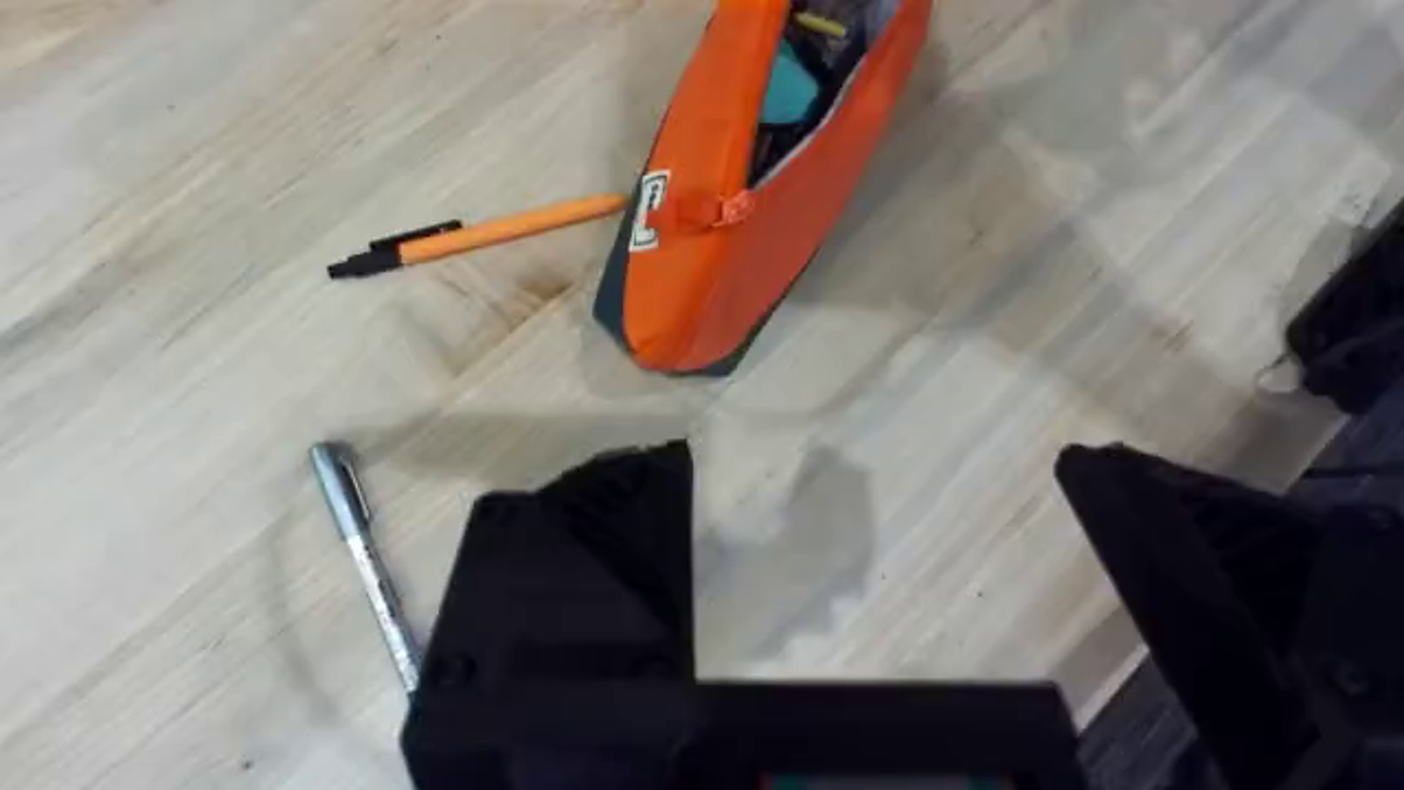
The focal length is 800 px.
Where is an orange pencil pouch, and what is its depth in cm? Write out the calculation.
Pixel: (749, 183)
Opposite edges: (662, 125), (841, 208)
Size in the image = √((841 - 662)² + (208 - 125)²) = 197 px
Physical size ≈ 9.3 cm
Distance = focal length · physical size / size in the image = 800 · 9.3 / 197 = 37.8 cm
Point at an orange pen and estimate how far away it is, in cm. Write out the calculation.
Pixel: (442, 240)
Opposite edges: (327, 269), (623, 195)
Size in the image = √((623 - 327)² + (269 - 195)²) = 305 px
Physical size ≈ 14.5 cm
Distance = focal length · physical size / size in the image = 800 · 14.5 / 305 = 38.0 cm
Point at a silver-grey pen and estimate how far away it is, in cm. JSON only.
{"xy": [334, 464], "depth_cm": 36.1}
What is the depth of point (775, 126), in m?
0.401
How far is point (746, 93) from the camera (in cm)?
32.3
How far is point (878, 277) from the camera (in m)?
0.435
